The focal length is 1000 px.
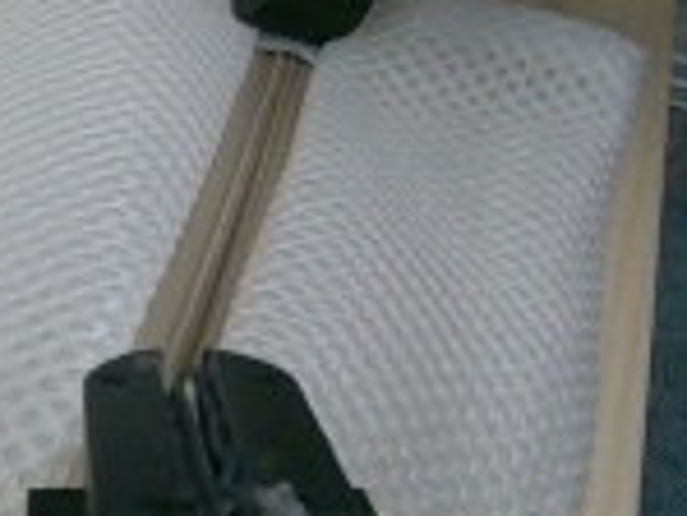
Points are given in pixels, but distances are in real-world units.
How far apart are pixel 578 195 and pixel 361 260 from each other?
49 mm

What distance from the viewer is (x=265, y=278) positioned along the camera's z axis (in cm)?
17.9

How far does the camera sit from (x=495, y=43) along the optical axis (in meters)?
0.228

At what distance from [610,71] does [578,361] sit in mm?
73

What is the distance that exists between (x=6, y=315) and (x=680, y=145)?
1.381m

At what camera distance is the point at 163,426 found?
9.3 cm

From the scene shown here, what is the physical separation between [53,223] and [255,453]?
0.103 meters

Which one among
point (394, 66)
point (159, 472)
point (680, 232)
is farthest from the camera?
point (680, 232)

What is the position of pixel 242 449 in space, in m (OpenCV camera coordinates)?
(-0.009, 0.017, 0.087)

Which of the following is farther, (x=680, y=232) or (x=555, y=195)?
(x=680, y=232)

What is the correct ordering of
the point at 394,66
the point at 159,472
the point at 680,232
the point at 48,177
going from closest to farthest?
the point at 159,472 → the point at 48,177 → the point at 394,66 → the point at 680,232

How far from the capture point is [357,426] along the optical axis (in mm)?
165

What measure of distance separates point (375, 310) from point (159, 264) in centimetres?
3.8

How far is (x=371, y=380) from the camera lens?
0.171m

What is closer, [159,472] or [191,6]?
[159,472]

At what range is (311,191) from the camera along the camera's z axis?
7.57 inches

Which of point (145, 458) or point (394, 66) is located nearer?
point (145, 458)

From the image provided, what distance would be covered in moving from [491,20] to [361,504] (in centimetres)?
16.7

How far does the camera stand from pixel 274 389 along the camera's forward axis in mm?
104

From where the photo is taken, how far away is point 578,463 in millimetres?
173

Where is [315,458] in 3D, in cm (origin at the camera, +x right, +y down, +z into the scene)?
(-0.3, 1.7, 8.8)

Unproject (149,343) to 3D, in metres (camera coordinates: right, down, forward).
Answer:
(-0.032, 0.014, 0.165)

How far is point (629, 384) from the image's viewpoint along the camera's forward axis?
190 mm
